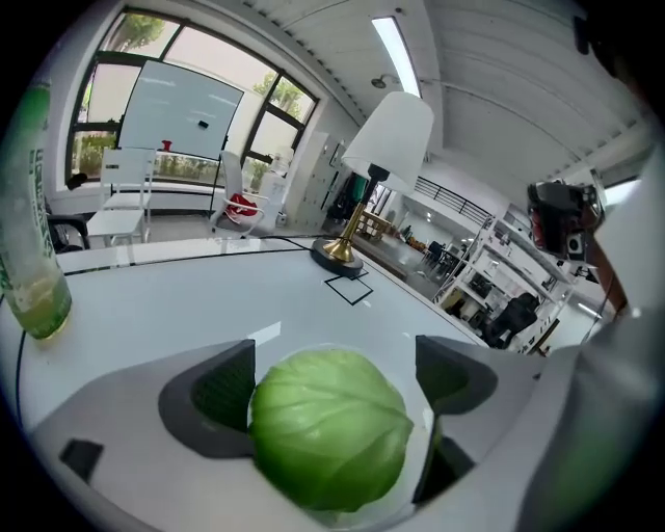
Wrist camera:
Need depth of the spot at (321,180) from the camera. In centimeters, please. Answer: Approx. 267.1 cm
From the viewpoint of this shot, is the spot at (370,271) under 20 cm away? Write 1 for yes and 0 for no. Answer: 0
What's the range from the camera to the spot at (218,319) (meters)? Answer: Approx. 0.137 m
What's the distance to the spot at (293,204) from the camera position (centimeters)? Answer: Approx. 269.9 cm
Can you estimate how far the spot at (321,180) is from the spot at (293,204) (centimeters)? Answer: Approx. 68.1 cm
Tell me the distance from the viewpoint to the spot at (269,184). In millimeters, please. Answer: Approx. 2075 mm
